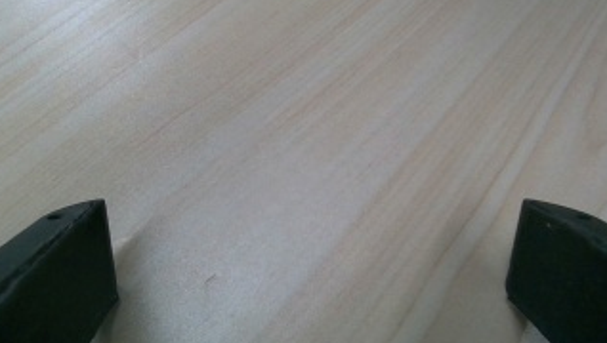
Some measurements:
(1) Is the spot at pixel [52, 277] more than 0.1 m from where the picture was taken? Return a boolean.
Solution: False
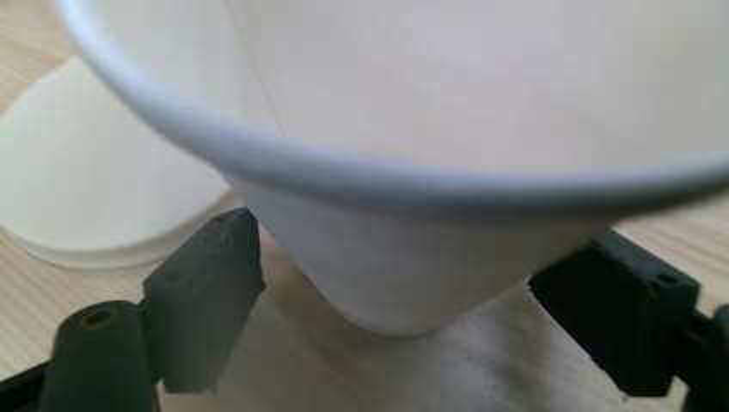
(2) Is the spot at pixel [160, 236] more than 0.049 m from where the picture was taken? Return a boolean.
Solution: True
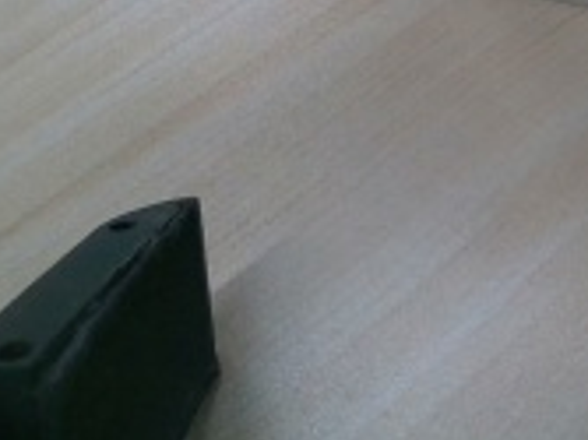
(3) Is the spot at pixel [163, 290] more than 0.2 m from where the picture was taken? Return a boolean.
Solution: False
